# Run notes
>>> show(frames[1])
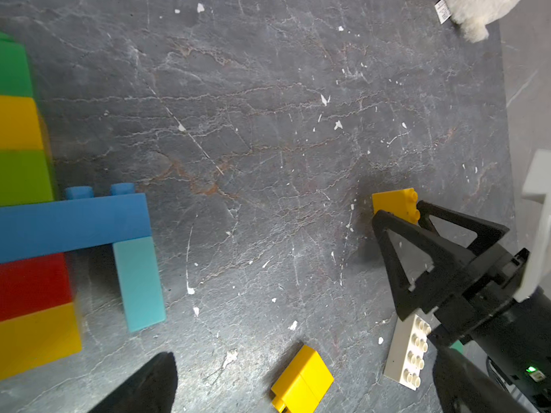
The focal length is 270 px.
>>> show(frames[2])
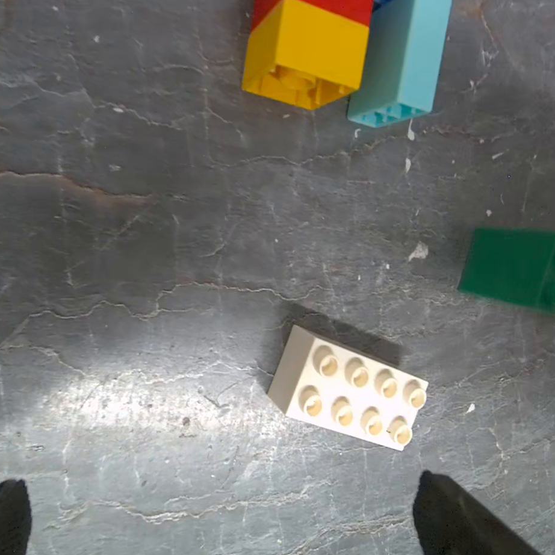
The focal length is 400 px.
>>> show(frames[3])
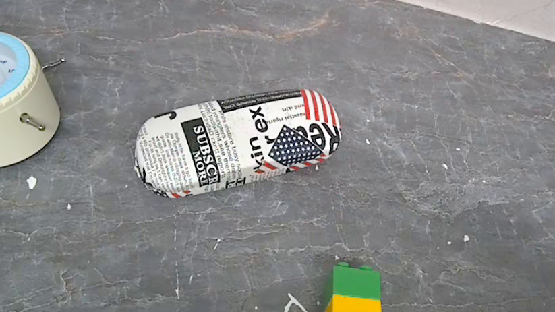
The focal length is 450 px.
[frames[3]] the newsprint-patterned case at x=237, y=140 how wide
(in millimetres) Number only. 60
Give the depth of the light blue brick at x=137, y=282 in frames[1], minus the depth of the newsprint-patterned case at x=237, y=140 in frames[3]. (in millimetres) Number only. -209
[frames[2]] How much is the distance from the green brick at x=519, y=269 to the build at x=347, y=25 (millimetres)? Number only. 124
